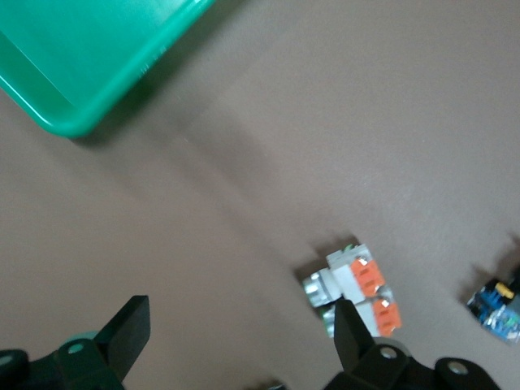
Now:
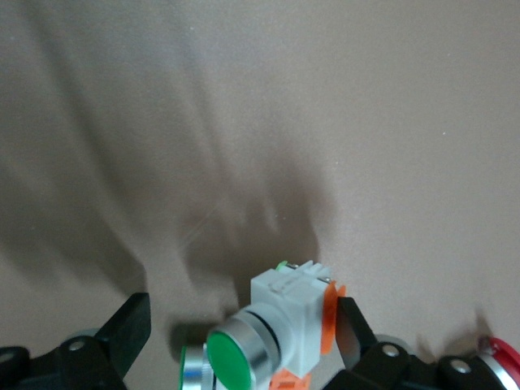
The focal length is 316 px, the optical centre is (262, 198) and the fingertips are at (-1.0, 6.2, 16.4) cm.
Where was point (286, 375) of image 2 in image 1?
[382, 306]
